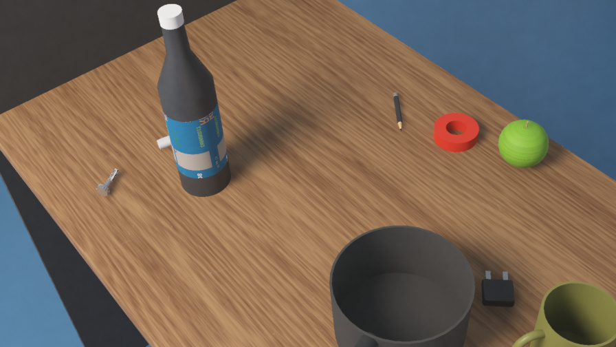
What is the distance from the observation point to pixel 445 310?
1.007 metres

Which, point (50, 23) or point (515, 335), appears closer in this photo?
point (515, 335)

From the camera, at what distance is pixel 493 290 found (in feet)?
3.313

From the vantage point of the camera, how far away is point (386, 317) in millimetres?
1004

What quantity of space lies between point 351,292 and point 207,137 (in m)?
0.290

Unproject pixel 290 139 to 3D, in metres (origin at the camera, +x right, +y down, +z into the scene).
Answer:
(-0.028, -0.053, 1.246)

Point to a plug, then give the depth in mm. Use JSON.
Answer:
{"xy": [498, 291], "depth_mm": 1009}

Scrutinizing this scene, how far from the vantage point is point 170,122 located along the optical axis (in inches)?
42.37

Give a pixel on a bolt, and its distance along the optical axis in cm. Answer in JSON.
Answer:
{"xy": [104, 187], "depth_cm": 117.1}

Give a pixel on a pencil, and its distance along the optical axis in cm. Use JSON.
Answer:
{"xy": [397, 109], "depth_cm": 126.8}

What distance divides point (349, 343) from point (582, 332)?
0.287 meters

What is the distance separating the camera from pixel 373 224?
43.94 inches

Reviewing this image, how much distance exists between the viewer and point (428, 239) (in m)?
0.988

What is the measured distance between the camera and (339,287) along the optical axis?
99.4 cm

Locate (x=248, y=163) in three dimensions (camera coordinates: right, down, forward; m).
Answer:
(-0.091, -0.015, 1.214)

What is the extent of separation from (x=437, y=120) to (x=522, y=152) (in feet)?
0.499

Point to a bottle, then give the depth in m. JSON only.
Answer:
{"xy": [191, 111], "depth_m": 1.051}

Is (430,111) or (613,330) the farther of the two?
(430,111)

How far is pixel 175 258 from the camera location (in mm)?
1094

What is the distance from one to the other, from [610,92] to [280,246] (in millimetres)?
1755
